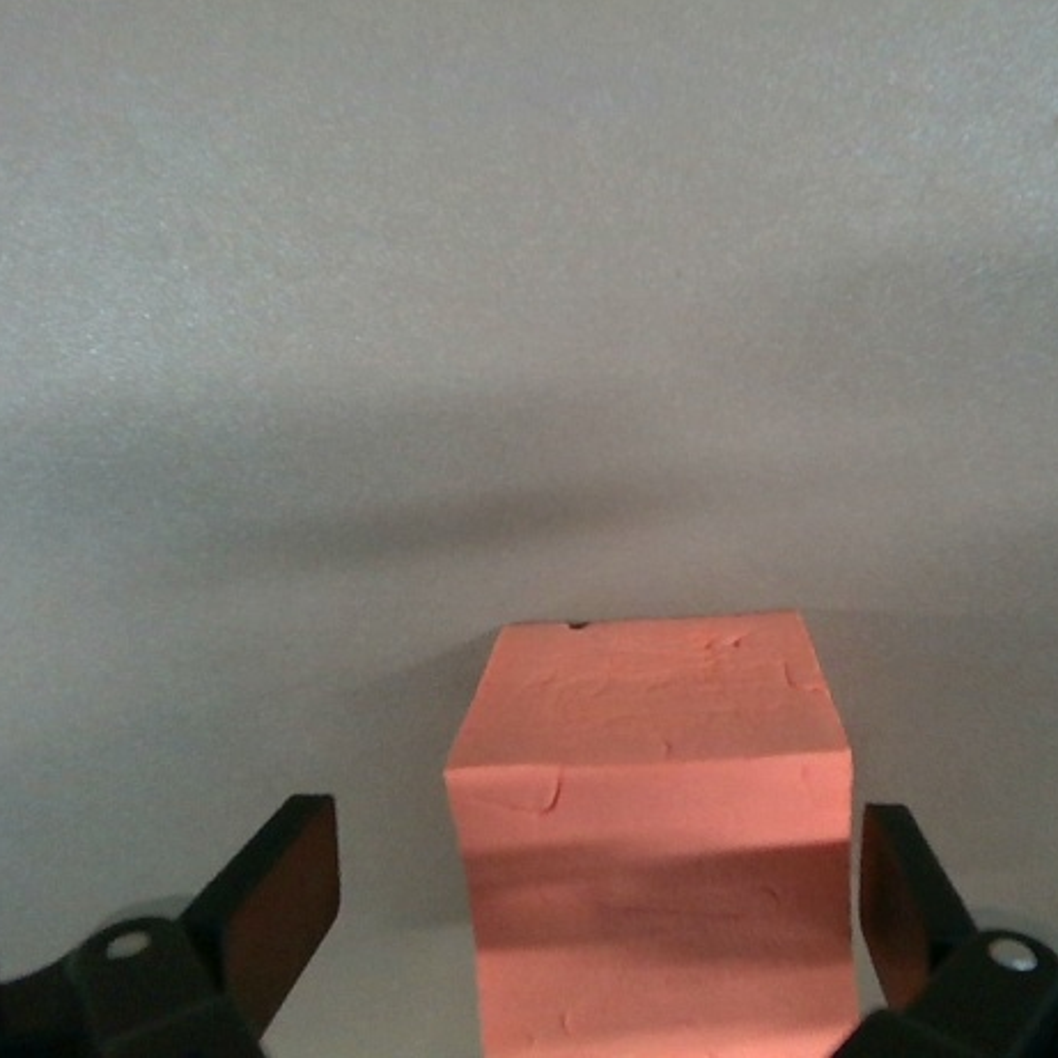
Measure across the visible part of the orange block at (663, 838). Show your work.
Physical size ≈ 5.8 cm
Endpoints: (459, 844), (847, 833)
Size in pixels = √((847 - 459)² + (844 - 833)²) = 388 px
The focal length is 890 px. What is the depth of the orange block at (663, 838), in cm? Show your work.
Distance from the camera = focal length × physical size / size in pixels = 890 × 5.8 / 388 = 13.3 cm
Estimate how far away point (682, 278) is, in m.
0.167
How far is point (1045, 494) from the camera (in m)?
0.175
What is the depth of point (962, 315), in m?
0.167
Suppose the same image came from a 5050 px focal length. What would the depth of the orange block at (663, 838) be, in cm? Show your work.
Distance from the camera = focal length × physical size / size in pixels = 5050 × 5.8 / 388 = 75.5 cm
